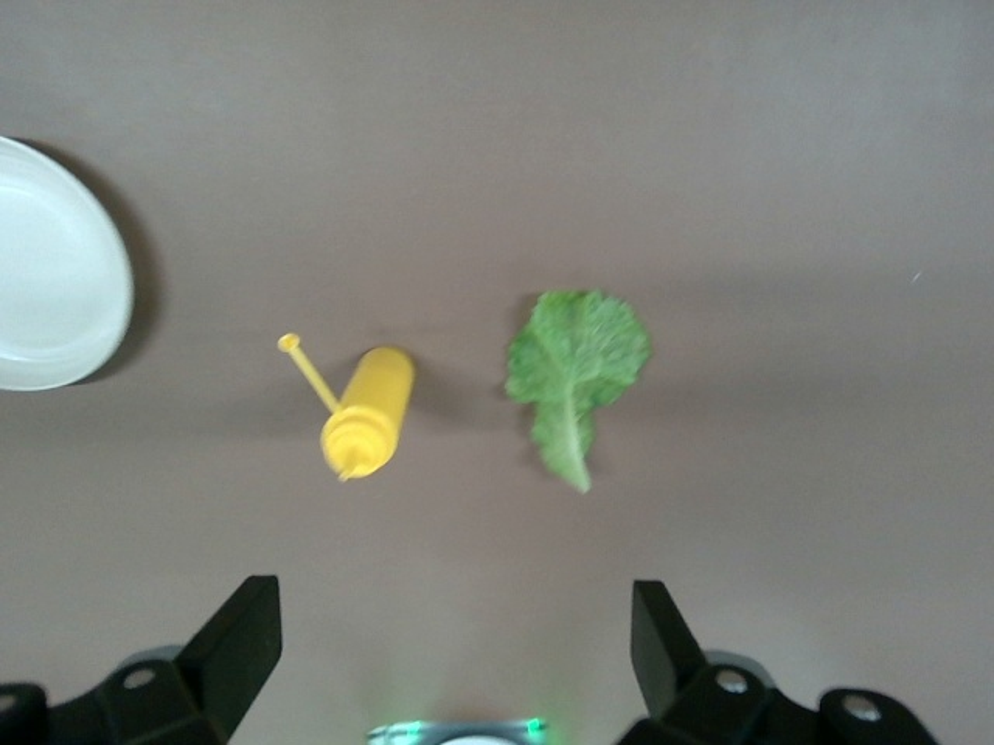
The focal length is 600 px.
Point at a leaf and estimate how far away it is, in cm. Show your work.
Pixel: (581, 348)
Edges: (537, 443), (604, 295)
Apparent span = sqrt((604 - 537)**2 + (443 - 295)**2) = 162 px
True span ~ 14.0 cm
Distance from the camera = focal length * true span / apparent span = 600 * 14.0 / 162 = 51.9 cm
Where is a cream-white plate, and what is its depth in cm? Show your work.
Pixel: (67, 286)
Edges: (66, 171), (66, 384)
Apparent span = 384 - 171 = 213 px
True span ~ 16.9 cm
Distance from the camera = focal length * true span / apparent span = 600 * 16.9 / 213 = 47.6 cm
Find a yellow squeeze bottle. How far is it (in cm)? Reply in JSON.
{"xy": [361, 433], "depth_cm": 37.7}
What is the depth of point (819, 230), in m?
0.496
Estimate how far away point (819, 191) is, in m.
0.485
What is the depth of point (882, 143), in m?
0.475
